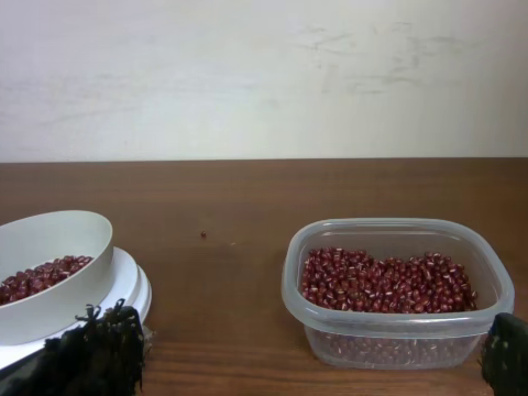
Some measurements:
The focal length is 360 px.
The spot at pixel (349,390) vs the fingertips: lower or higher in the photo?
lower
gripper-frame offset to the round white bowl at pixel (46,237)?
25 centimeters to the left; 9 centimeters down; 20 centimeters forward
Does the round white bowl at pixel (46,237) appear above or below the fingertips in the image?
above
